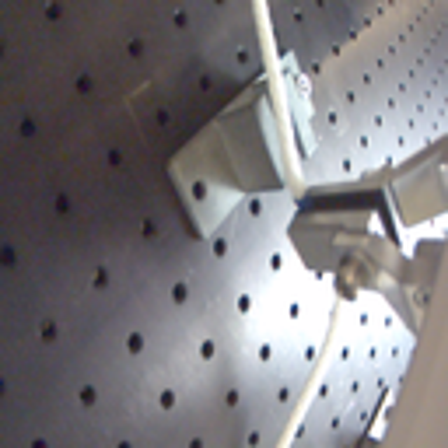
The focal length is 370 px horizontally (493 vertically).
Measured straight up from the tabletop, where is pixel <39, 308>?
0.0 centimetres
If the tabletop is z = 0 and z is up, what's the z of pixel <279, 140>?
3.3 centimetres
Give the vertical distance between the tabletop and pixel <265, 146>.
2.6 centimetres
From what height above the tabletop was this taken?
13.2 centimetres
